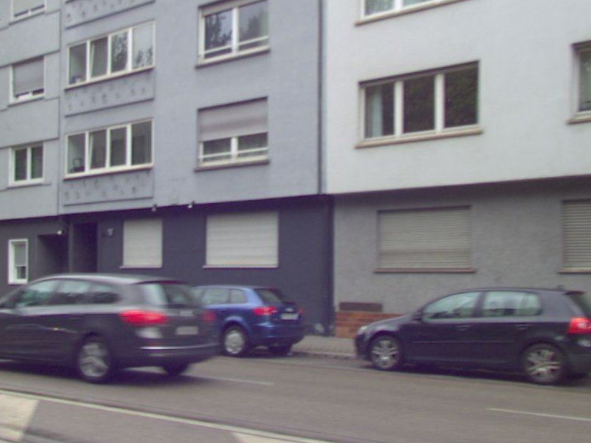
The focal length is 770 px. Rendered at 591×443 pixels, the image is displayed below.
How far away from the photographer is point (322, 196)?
764 inches

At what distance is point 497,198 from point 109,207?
38.6 feet

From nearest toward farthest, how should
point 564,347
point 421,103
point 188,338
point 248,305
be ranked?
point 188,338, point 248,305, point 564,347, point 421,103

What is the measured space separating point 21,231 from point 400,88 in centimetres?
1474

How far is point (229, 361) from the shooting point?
9.26 meters

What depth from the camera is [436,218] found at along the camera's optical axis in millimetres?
18146

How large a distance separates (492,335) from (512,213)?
17.6 ft

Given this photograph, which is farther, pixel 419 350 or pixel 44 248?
pixel 44 248

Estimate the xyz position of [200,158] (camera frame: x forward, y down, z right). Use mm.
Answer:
(21691, -1751, -2730)

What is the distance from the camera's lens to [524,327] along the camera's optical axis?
12.1m

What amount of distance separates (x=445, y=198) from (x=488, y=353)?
6.13 m

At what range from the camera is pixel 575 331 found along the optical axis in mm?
11749

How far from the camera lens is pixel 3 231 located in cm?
2683

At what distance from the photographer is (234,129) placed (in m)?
21.0

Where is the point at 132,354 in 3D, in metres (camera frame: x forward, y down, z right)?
(9.48, 1.63, -2.06)

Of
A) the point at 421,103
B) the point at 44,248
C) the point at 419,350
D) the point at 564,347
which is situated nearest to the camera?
the point at 564,347

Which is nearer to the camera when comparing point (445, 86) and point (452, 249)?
point (452, 249)

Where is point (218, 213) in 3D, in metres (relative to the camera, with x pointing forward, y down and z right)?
(21.67, -0.23, -2.21)

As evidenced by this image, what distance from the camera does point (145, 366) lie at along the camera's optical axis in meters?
9.33

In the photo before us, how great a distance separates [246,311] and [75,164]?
17.2m

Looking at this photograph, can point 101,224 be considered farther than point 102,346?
Yes

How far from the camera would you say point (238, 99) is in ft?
68.7

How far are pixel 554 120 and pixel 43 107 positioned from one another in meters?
16.8
